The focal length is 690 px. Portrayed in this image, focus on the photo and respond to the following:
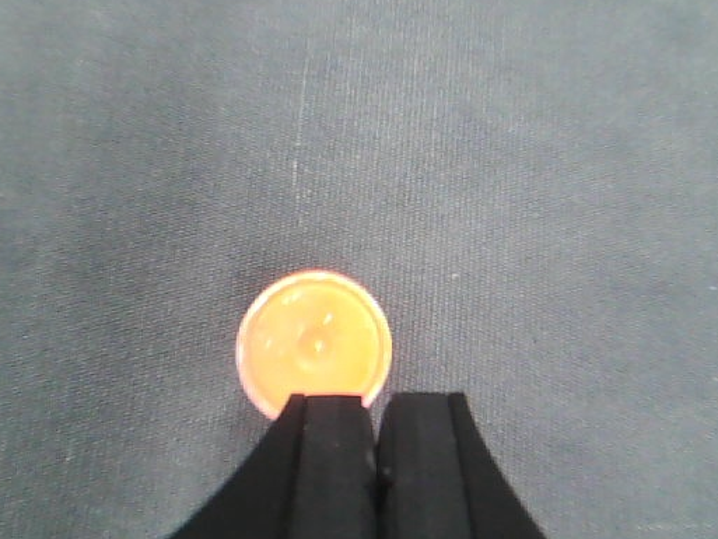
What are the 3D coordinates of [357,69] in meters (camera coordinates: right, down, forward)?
(-0.001, -0.088, 0.300)

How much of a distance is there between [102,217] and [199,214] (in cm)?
3.9

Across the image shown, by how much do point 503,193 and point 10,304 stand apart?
20.5 centimetres

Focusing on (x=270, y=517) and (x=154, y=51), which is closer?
(x=270, y=517)

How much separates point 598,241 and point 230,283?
154 mm

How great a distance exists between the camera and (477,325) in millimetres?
283

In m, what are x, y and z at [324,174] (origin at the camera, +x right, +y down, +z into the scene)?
(-0.015, -0.040, 0.291)

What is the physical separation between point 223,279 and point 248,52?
0.328ft

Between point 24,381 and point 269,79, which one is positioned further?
point 269,79

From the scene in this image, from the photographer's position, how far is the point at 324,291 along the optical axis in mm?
234

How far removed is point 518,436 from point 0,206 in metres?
0.227

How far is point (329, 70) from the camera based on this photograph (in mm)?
299

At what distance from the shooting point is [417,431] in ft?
0.315

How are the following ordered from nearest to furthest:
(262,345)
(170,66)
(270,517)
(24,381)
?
1. (270,517)
2. (262,345)
3. (24,381)
4. (170,66)

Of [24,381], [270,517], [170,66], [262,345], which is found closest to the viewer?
[270,517]

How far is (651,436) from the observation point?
0.278 m

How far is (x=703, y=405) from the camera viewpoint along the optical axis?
281 millimetres

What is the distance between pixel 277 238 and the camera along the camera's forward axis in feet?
0.937

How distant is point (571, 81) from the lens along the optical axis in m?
0.303

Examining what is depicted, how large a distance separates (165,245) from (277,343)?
8.0 centimetres

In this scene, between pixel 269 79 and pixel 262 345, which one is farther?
pixel 269 79

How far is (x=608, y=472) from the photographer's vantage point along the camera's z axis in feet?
0.902

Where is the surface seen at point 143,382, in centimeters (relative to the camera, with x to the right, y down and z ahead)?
(-8.4, 4.4, 27.3)
